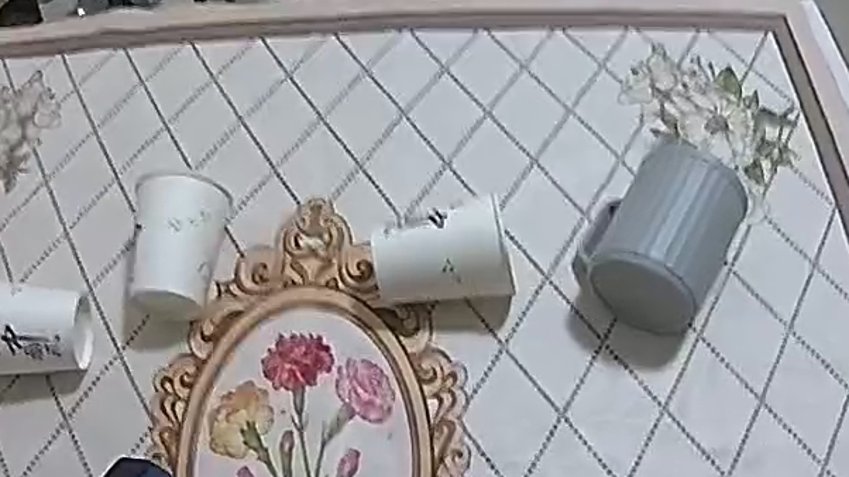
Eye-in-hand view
Prompt: Would pushing the white paper cup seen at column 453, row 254 toward the grey mug send it rightward in this image?
A. no
B. yes
Response: B

Prompt: If you tore the picture into two strips with a vertical tear separating the grey mug from the white paper cup, which strip would the white paper cup be on, the left or right strip?
A. right
B. left
Response: B

